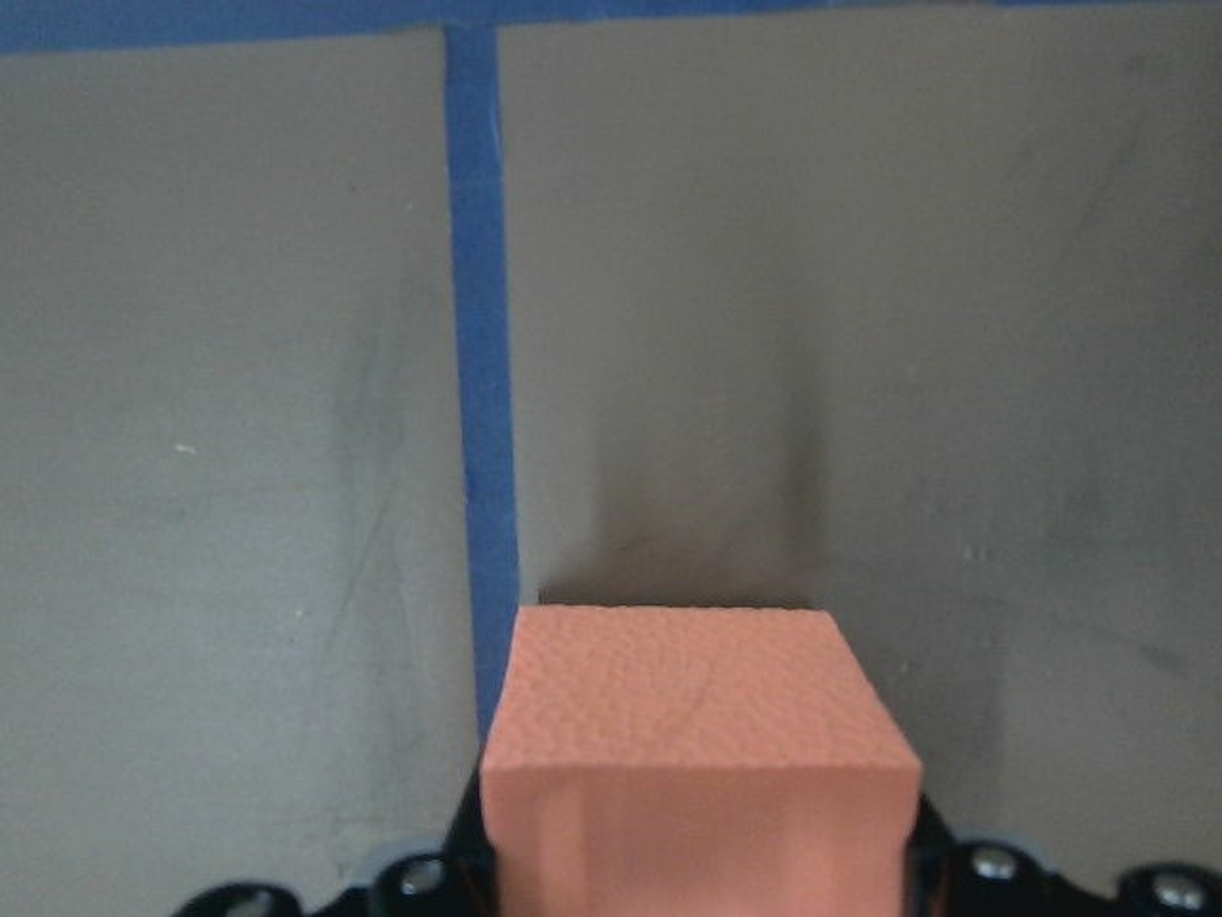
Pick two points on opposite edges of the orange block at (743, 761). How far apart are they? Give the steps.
Physical size ≈ 5.7 cm
Opposite edges: (484, 761), (917, 761)
Size in pixels = 917 - 484 = 433 px
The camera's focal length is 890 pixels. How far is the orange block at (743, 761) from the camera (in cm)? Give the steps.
Depth = focal length · physical size / size in pixels = 890 · 5.7 / 433 = 11.7 cm
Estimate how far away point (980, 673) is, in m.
0.17
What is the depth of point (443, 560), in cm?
17.4
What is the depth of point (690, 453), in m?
0.17
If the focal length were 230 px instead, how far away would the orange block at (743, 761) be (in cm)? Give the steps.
Depth = focal length · physical size / size in pixels = 230 · 5.7 / 433 = 3.0 cm
